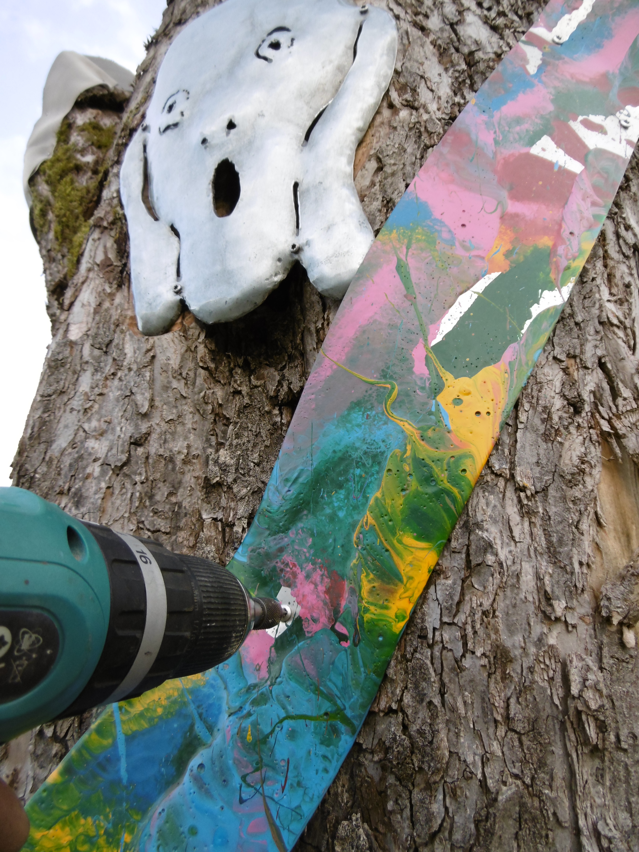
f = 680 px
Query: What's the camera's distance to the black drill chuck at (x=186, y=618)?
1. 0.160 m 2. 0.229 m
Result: 2
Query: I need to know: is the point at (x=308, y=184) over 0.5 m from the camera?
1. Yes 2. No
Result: 2
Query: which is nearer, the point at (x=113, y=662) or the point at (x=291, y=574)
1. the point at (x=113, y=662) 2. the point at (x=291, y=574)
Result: 1
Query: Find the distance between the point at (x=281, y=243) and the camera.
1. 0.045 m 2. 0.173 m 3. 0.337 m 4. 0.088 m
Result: 3
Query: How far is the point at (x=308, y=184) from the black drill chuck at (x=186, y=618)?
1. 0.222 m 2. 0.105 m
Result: 1
